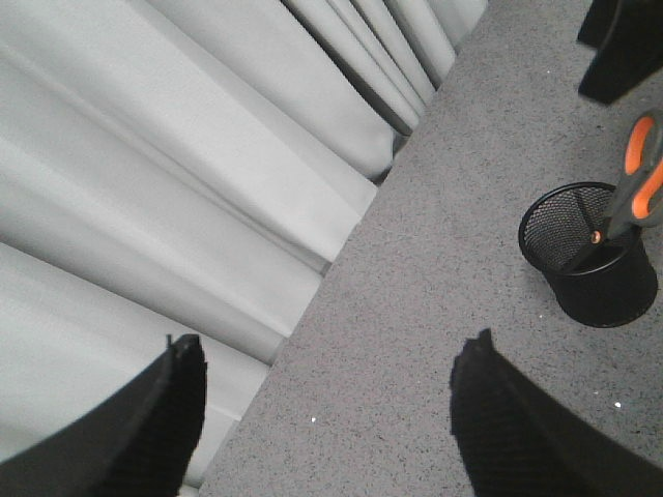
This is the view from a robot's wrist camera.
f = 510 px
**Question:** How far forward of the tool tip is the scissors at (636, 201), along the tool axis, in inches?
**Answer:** About 9.3 in.

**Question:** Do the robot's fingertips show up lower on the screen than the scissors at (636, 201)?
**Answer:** Yes.

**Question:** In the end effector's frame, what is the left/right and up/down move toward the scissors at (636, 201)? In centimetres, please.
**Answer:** 21.2 cm right, 3.5 cm down.

